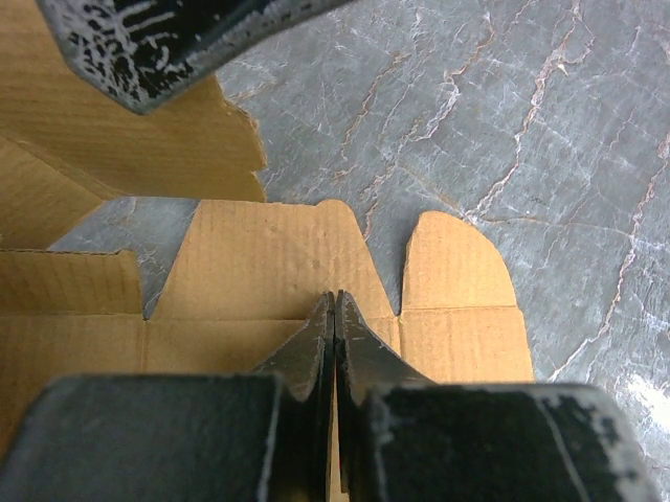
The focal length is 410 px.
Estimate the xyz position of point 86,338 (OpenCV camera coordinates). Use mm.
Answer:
(-86, 29, 137)

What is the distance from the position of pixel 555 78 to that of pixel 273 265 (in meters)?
0.170

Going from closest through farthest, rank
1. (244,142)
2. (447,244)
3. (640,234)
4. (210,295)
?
1. (244,142)
2. (210,295)
3. (447,244)
4. (640,234)

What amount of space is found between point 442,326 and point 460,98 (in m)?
0.107

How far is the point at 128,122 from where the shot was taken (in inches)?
3.01

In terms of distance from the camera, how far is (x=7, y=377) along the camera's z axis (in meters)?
0.131

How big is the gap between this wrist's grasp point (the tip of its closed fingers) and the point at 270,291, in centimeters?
2.4

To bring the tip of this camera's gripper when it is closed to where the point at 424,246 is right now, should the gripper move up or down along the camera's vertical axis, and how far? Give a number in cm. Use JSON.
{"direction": "up", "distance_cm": 2.2}

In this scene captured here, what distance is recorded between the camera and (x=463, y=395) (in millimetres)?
33

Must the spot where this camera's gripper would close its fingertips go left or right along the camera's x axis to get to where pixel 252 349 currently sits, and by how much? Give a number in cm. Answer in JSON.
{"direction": "left", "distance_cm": 2.9}

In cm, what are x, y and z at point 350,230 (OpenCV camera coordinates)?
(0.3, -0.8, 16.3)

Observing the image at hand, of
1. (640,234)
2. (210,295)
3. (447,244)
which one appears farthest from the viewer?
(640,234)

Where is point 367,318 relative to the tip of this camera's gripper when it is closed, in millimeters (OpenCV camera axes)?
(12, 6, 6)

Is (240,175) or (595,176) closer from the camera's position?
(240,175)

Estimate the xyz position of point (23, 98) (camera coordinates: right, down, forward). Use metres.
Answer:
(-0.054, -0.026, 0.069)

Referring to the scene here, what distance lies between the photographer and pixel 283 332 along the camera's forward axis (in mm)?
148

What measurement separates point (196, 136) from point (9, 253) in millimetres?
75

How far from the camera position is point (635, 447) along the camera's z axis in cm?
3.1

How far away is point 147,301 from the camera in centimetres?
14.3

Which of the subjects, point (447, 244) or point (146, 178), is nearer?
point (146, 178)

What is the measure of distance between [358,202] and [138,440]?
0.470 feet

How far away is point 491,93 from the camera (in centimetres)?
19.5

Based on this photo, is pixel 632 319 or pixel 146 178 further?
pixel 632 319

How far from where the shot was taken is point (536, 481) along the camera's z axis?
0.094 ft

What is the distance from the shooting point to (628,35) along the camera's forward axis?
0.222 m

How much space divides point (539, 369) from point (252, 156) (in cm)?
13.9
